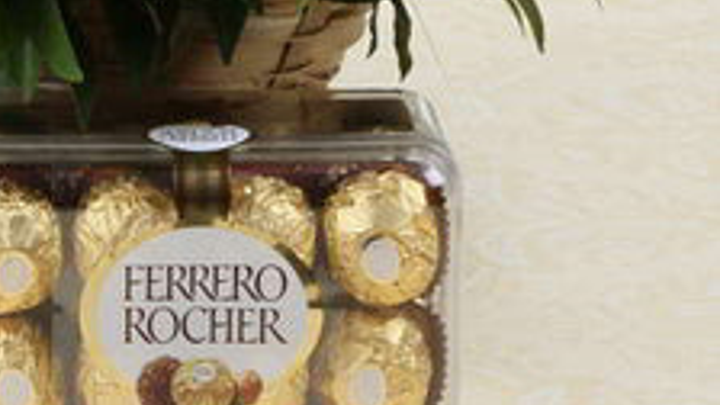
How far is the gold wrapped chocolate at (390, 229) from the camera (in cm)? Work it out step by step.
Edges: (384, 166), (384, 307)
Actual span ≈ 4.3 cm
Span in the image = 307 - 166 = 141 px
Focal length ≈ 5660 px
Depth = focal length · actual span / span in the image = 5660 · 4.3 / 141 = 172.6 cm
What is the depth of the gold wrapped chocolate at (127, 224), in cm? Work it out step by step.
Edges: (73, 259), (169, 194)
Actual span ≈ 3.5 cm
Span in the image = √((169 - 73)² + (259 - 194)²) = 116 px
Depth = focal length · actual span / span in the image = 5660 · 3.5 / 116 = 170.8 cm
